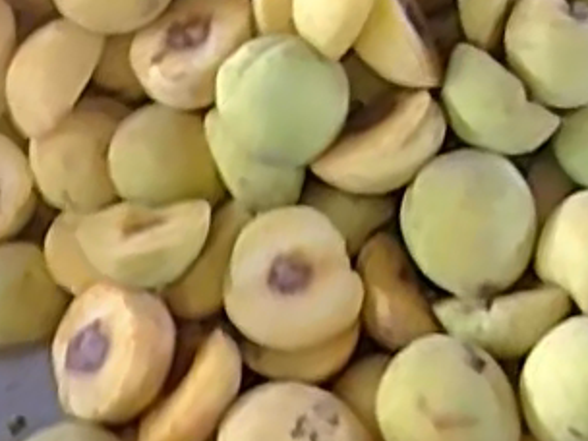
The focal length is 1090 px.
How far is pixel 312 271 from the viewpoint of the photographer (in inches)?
19.29

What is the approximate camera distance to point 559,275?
483 mm

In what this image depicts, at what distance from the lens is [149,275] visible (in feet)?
1.57

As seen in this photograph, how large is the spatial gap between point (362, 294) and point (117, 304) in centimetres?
11.0

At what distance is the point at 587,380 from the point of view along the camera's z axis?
45.0 cm

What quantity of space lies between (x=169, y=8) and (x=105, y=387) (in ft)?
0.60

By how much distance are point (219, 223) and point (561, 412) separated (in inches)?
6.95

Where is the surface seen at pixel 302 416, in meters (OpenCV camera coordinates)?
(0.003, 0.081, 0.456)

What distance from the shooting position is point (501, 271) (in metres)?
0.49

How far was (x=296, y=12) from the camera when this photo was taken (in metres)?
0.49

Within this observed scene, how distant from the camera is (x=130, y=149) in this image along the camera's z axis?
1.722 feet

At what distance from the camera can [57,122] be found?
52.0 cm

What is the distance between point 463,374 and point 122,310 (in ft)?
0.48

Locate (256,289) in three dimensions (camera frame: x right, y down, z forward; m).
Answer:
(-0.017, 0.030, 0.485)

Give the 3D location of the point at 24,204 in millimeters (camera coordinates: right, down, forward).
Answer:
(-134, -8, 539)

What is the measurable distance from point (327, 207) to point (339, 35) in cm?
8.7

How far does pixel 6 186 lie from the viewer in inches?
21.33
